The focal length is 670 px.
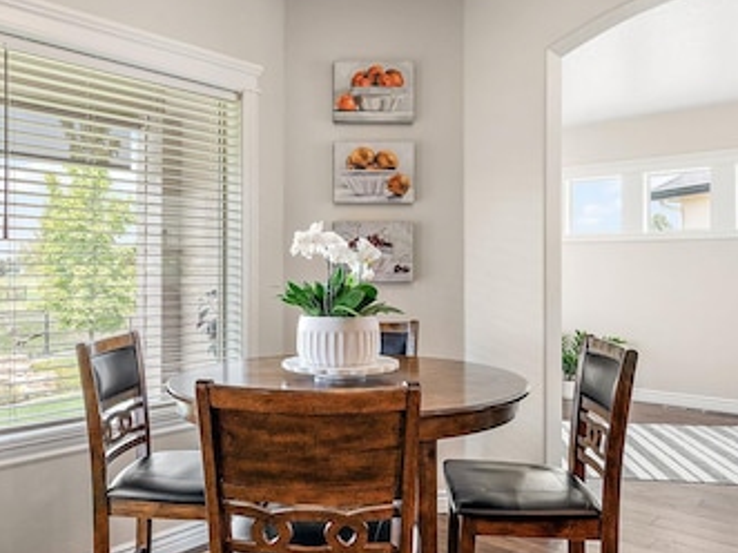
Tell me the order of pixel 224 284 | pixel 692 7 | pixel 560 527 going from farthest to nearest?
pixel 692 7
pixel 224 284
pixel 560 527

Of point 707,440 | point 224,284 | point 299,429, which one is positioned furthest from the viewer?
point 707,440

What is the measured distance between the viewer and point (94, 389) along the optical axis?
184cm

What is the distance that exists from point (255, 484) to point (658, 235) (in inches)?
233

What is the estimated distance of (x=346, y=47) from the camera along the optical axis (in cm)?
337

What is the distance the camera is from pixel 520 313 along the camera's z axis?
130 inches

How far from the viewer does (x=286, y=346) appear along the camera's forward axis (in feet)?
10.9

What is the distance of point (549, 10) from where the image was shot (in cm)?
319

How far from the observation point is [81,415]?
2530 mm

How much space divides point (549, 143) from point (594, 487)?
1862mm

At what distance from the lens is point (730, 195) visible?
6.06 m

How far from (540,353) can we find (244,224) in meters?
1.53

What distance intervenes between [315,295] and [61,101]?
1314mm

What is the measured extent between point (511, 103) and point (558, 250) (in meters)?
0.75

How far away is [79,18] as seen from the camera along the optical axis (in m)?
2.44

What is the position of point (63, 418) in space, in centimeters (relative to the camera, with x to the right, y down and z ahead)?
(-118, 54, 248)

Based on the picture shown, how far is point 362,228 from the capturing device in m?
3.35

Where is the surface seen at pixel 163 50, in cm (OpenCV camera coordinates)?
(-88, -96, 276)

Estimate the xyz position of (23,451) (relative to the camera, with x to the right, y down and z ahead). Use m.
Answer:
(-1.24, 0.63, 2.30)

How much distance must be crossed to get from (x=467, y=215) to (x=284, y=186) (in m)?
0.94

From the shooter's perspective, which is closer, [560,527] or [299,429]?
[299,429]

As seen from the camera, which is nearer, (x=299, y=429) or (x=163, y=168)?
(x=299, y=429)
